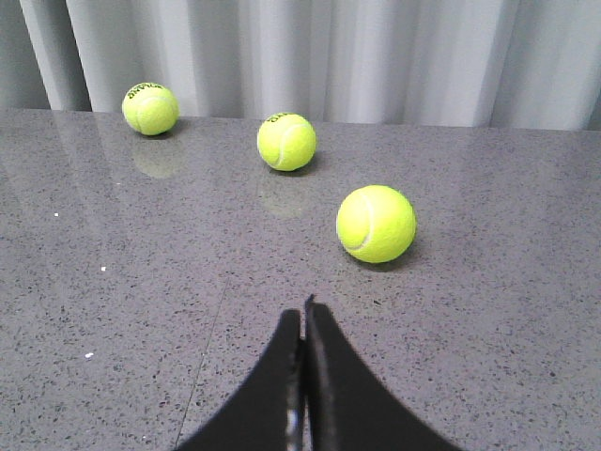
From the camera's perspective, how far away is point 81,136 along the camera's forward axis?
0.620m

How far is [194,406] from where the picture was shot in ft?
0.945

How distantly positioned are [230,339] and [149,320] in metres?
0.065

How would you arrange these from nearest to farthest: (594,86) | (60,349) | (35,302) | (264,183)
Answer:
(60,349) → (35,302) → (264,183) → (594,86)

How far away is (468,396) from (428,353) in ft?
0.124

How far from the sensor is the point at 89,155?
57.2cm

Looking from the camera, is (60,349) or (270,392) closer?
(270,392)

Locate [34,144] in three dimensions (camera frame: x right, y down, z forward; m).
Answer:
(-0.336, -0.090, 0.596)

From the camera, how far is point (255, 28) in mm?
624

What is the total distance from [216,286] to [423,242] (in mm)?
193

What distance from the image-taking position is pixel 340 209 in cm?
39.7

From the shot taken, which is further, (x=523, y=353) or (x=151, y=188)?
(x=151, y=188)

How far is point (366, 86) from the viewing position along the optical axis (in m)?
0.648

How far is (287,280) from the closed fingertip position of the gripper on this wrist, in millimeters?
269

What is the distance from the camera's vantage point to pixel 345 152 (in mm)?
588

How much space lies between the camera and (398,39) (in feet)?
2.021

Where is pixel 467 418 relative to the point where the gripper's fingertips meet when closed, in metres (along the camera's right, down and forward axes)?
(0.100, 0.092, 0.167)

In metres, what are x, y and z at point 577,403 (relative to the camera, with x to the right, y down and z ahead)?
(0.176, 0.119, 0.293)

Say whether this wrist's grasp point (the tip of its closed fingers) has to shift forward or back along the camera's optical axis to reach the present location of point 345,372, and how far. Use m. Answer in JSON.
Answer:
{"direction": "back", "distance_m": 0.034}

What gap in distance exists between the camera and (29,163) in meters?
0.552

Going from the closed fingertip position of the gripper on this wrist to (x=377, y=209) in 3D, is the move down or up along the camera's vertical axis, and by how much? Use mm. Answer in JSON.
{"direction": "up", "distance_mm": 36}

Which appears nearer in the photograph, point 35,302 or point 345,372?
point 345,372

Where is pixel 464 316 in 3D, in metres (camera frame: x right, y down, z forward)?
(0.127, 0.077, 0.353)

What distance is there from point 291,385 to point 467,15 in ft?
2.057

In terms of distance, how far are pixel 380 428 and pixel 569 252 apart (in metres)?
0.426

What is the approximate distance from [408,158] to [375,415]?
53.4 centimetres

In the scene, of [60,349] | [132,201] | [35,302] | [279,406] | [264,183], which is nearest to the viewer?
[279,406]
